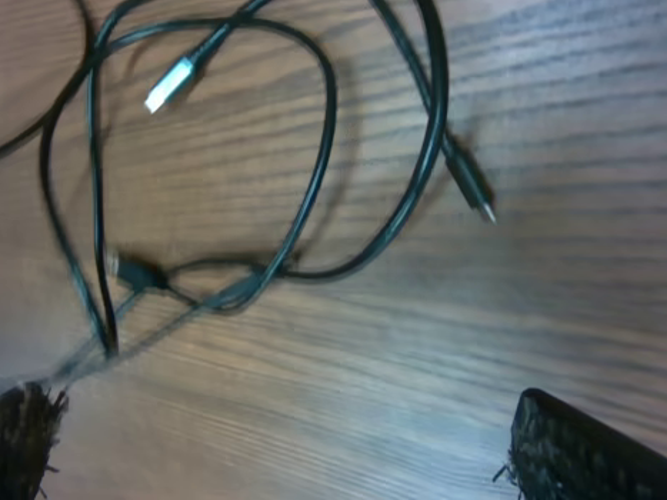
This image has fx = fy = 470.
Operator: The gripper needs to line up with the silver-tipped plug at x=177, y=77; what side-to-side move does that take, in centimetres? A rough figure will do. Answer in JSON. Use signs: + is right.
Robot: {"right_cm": -6}
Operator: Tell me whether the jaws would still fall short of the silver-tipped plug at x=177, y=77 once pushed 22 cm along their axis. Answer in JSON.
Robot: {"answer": false}
